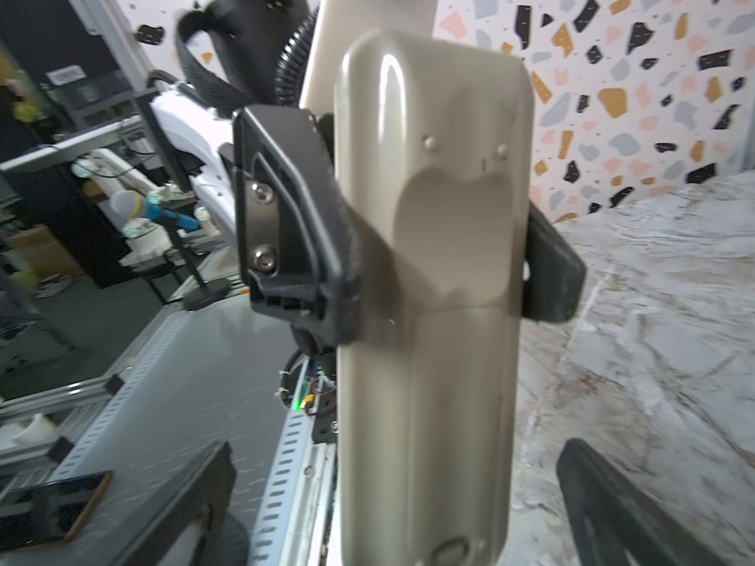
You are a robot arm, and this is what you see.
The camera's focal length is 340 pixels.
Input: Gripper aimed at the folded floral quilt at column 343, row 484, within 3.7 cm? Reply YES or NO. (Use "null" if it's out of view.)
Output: null
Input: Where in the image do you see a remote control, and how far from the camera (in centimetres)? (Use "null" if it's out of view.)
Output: column 433, row 175, 7.3 cm
